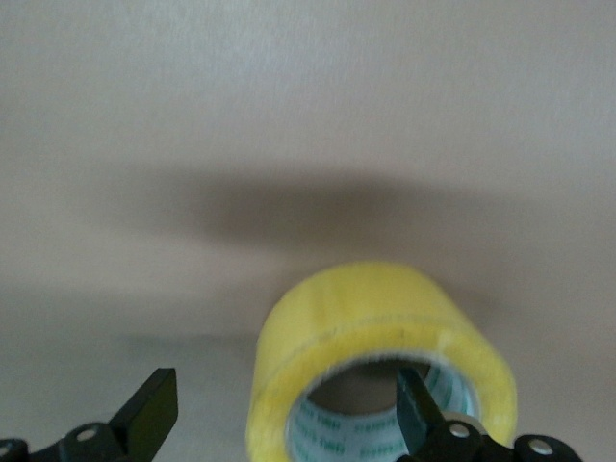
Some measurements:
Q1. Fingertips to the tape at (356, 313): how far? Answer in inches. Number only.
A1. 2.0

